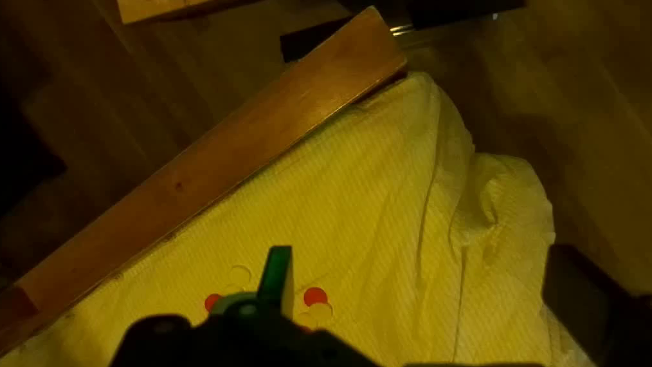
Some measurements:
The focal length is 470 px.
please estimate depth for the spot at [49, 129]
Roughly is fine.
It's roughly 1731mm from the lens.

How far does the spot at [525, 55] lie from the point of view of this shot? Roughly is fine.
Maybe 1302mm.

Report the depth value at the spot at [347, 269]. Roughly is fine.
621mm or so.

